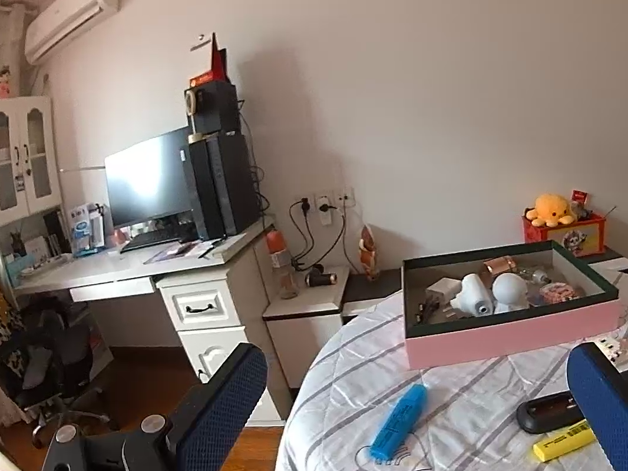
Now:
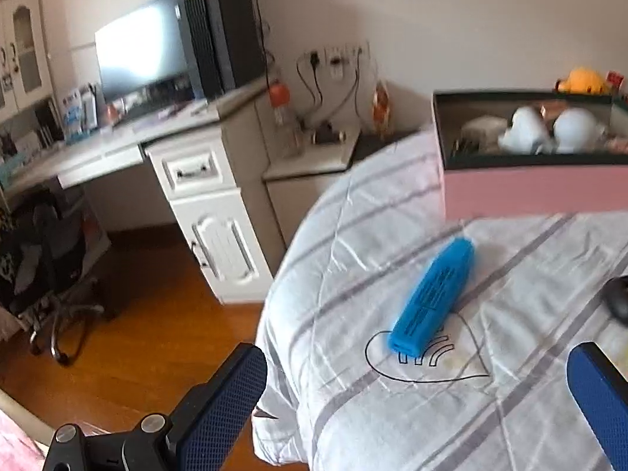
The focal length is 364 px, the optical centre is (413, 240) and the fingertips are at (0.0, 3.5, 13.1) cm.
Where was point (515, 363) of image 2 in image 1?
[448, 461]
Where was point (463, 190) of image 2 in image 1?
[421, 349]
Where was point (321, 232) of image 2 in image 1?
[323, 382]
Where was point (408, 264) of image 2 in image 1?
[382, 403]
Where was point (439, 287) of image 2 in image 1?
[401, 418]
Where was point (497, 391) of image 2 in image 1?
out of view
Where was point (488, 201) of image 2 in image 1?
[439, 354]
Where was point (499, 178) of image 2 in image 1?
[448, 338]
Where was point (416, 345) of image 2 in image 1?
[386, 453]
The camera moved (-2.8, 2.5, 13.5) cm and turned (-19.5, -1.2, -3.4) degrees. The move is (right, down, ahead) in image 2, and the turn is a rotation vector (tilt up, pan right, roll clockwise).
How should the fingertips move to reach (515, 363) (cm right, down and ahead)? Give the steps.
Match in image 1: (448, 461)
Lens distortion: large, but it has little effect on this depth
Without the rotation = (448, 461) rotated by (19.5, 1.2, 3.4) degrees = (443, 318)
Disparity in x = 443 − 515 = -72 px
Pixels from centre = 443 − 413 = 30 px
Depth = (focal length × move right − pixels from centre × move ahead) / disparity = (364 × (-2.8) − 30 × 13.5) / (-72) = (-1019.2 − 405) / (-72) = -1424.2 / (-72) = 19.8 cm
Right of the camera ≈ 5.9 cm
Down from the camera ≈ 7.2 cm
Offset = (right, down, depth) − fingertips = (5.9, 7.2, 19.8) − (0.0, 3.5, 13.1) = (5.9, 3.7, 6.7) cm
Is that point where the fingertips would close? no
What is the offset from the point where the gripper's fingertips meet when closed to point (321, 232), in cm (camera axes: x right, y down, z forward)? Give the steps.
Match in image 1: (323, 382)
Lens distortion: too large to triangulate
Estimated depth ≈ 30.8 cm
Right of the camera = (x − centre x) × depth / focal length = (321 − 413) × 30.8 / 364 = -7.8 cm
Down from the camera = (y − centre y) × depth / focal length = (232 − 240) × 30.8 / 364 = -0.7 cm
Offset = (right, down, depth) − fingertips = (-7.8, -0.7, 30.8) − (0.0, 3.5, 13.1) = (-7.8, -4.2, 17.7) cm
Is that point where the fingertips would close? no
